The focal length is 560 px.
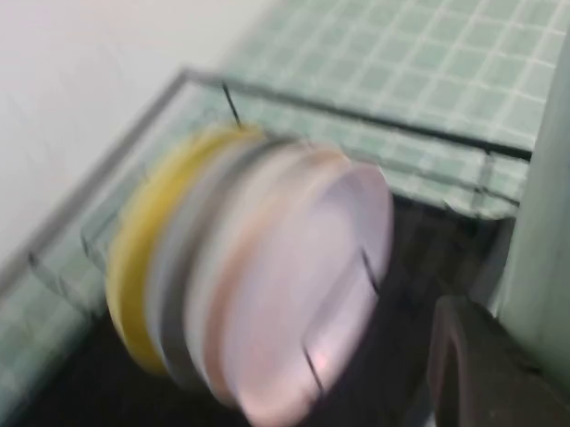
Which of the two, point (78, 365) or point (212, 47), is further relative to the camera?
point (212, 47)

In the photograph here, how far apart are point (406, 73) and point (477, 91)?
73 millimetres

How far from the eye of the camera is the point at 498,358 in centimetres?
8.4

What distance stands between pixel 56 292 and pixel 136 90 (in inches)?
8.30

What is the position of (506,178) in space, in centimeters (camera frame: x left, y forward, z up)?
(-17.5, 44.6, 2.7)

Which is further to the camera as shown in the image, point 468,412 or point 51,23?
point 51,23

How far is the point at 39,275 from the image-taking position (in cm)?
55.3

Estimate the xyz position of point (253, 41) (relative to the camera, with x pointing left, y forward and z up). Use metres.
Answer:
(0.037, 0.656, 0.200)

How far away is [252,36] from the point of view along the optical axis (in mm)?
661

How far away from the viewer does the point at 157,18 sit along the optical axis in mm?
556

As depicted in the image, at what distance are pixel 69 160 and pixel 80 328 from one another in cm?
16.0

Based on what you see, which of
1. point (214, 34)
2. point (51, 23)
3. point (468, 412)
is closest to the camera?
point (468, 412)

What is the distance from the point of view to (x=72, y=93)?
519mm

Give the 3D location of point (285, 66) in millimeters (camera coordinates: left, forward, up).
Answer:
(-1, 611, 160)

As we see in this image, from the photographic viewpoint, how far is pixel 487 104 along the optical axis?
49.1cm

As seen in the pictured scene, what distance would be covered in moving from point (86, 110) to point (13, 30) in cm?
9.7

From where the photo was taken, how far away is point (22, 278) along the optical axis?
55.9 cm

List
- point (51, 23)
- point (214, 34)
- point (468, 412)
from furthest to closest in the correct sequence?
point (214, 34), point (51, 23), point (468, 412)

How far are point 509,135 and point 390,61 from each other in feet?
0.492

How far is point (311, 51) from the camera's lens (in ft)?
2.000

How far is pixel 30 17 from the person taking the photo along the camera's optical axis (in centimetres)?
46.6

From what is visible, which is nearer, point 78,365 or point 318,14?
point 78,365

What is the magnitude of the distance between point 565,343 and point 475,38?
19.87 inches
